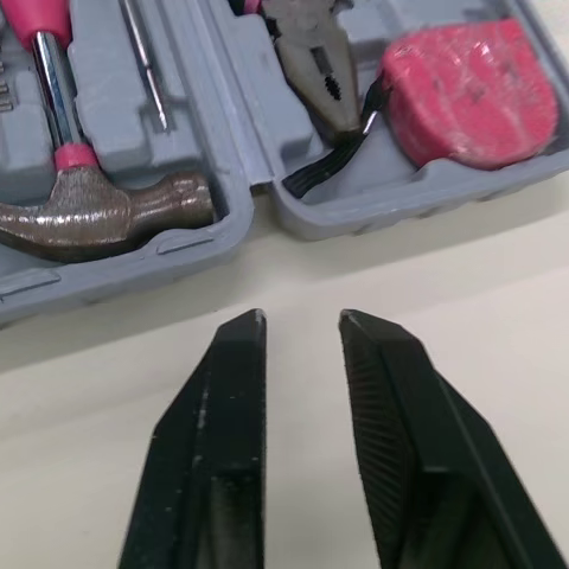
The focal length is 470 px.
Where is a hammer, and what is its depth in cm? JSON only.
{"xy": [78, 213], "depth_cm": 12.4}
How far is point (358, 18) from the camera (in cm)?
16.4
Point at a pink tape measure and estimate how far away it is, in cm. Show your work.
Position in the image: (468, 90)
Edges: (389, 112), (550, 82)
Apparent span = √((550 − 389)² + (112 − 82)²) = 164 px
Real span ≈ 5.6 cm
Depth = focal length × real span ÷ apparent span = 470 × 5.6 ÷ 164 = 16.0 cm
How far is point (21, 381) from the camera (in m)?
0.13
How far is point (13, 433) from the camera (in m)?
0.12
